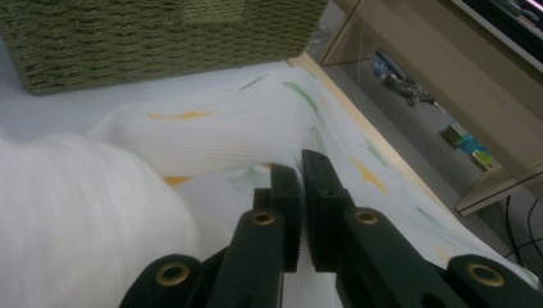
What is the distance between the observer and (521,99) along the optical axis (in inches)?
47.30

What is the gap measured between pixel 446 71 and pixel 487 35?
0.698 feet

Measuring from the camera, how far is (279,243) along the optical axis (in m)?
0.063

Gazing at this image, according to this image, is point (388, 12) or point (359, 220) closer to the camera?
point (359, 220)

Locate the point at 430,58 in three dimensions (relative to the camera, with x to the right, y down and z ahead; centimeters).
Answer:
(82.0, -49.1, 140.9)

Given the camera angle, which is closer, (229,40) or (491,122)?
(229,40)

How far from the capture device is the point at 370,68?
213.3 cm

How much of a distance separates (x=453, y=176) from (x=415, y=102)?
63.6 cm

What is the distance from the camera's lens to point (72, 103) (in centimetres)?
26.8

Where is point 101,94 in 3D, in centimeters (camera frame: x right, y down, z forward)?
(-17.4, -6.3, 28.6)

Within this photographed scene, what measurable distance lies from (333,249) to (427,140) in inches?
81.72

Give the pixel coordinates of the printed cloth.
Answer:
(357, 154)

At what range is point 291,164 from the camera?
0.114 m

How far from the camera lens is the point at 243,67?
399 mm

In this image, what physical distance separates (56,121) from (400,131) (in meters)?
1.883

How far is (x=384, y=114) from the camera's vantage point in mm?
1856

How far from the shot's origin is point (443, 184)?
166.9 cm
